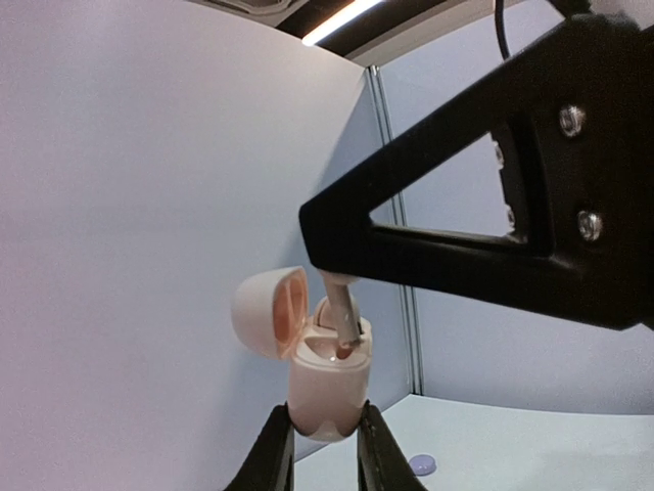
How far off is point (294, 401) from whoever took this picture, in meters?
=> 0.078
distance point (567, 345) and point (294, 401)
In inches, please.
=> 30.9
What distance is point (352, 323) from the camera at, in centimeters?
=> 8.6
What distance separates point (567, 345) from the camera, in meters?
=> 0.614
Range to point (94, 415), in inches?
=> 15.2
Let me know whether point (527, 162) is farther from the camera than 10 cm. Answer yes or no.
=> no
